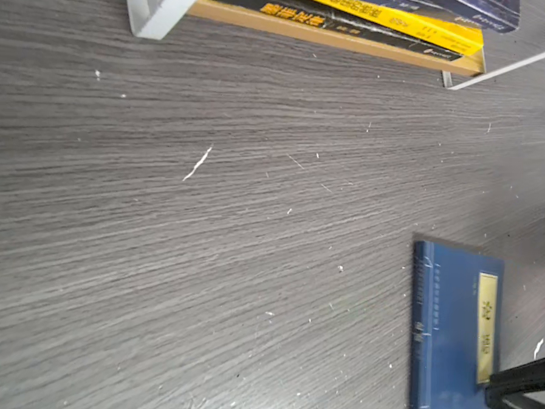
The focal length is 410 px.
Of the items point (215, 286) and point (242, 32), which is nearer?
point (215, 286)

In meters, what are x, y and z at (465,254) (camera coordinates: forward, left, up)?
(0.344, -0.172, -0.042)

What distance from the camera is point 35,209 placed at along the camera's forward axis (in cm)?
17.2

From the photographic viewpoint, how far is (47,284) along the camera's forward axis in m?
0.17

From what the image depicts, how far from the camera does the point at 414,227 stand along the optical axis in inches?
12.59

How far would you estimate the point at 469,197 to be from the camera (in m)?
0.38

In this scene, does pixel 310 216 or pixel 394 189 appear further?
pixel 394 189

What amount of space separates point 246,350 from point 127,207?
92mm

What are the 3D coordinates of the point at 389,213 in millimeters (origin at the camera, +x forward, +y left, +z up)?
(302, -90, -6)

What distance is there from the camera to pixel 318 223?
0.845 feet

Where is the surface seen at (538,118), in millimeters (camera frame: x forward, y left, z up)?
(510, -354, 107)

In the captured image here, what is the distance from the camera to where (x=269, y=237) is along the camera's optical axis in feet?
0.77

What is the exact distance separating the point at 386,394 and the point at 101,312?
200 mm

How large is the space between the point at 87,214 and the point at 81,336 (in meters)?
0.05

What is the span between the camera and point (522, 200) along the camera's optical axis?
1.484ft

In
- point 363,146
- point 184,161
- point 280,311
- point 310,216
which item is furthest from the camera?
point 363,146

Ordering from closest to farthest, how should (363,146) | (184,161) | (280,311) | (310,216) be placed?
(184,161) < (280,311) < (310,216) < (363,146)

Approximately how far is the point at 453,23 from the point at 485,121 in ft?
0.65

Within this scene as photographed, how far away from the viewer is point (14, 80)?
0.568 ft

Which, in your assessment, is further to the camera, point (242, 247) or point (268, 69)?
point (268, 69)

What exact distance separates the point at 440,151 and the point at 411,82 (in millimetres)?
64

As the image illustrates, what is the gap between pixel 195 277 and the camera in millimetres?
207

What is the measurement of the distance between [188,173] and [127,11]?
0.246 feet
